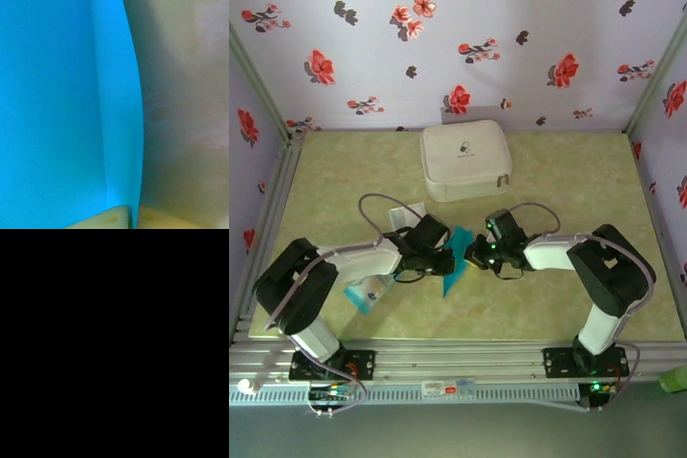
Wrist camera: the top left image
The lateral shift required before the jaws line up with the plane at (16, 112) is 3.9 cm left.
